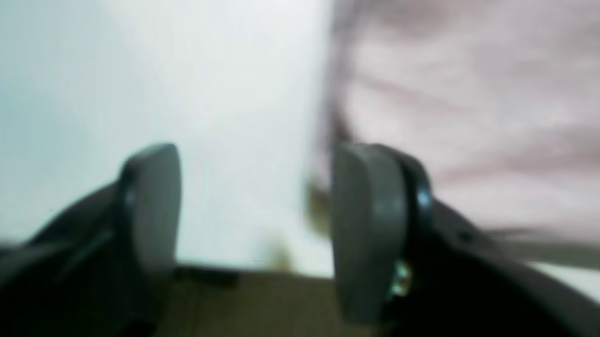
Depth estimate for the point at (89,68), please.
Roughly 156 mm.
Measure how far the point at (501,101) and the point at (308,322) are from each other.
Estimated: 876 mm.
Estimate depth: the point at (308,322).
It's about 962 mm away.
